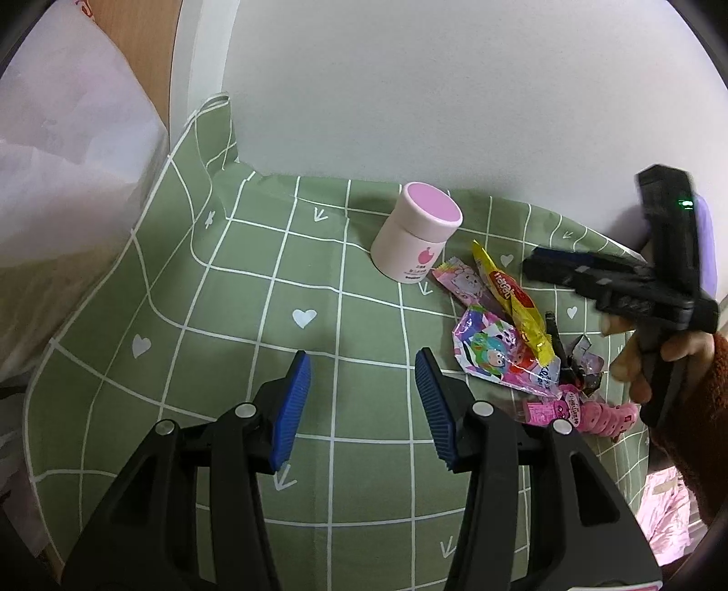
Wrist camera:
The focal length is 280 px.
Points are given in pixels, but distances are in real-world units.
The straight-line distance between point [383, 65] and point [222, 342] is 24.2 cm.
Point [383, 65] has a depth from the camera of 17.4 cm.
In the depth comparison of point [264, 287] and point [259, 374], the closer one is point [259, 374].
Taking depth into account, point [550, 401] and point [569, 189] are 24.2 cm apart.
